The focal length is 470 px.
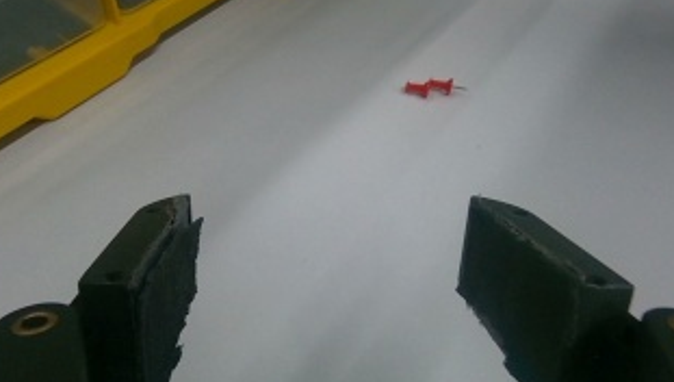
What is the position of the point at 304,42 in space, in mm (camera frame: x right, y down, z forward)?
(-21, -95, 302)

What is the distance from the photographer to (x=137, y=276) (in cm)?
6.8

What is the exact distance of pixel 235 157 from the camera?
0.780 ft

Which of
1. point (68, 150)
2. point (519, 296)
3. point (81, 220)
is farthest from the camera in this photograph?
point (68, 150)

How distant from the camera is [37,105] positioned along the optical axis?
8.93 inches

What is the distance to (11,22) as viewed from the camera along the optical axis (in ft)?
0.684

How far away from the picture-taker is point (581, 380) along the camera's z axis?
0.244 ft

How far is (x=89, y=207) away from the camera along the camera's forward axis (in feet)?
0.689

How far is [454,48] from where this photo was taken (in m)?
0.312

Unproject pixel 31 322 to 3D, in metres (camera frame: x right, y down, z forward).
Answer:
(-0.045, 0.019, 0.064)

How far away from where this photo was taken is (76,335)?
2.40 inches

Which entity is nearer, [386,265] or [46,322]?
[46,322]

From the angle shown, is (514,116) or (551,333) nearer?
(551,333)

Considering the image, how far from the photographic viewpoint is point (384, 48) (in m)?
0.306

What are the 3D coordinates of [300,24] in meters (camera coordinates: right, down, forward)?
(-0.025, -0.110, 0.314)

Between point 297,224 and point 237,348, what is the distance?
6.3cm

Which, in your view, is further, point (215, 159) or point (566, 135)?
point (566, 135)

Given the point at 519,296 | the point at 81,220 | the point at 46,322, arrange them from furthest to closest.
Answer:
the point at 81,220, the point at 519,296, the point at 46,322

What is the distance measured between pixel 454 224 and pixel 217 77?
158 millimetres

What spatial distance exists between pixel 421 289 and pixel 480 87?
144mm

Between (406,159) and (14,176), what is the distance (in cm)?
19.7

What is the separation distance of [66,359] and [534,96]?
0.288m

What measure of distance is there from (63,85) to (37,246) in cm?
9.0
